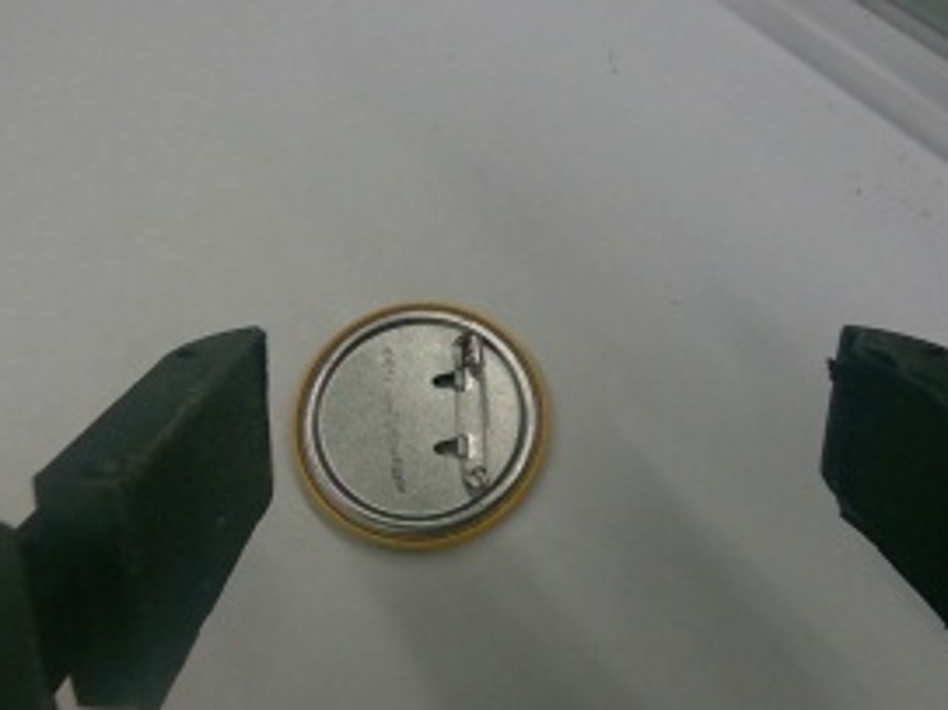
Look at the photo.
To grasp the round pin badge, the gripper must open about 43 mm.
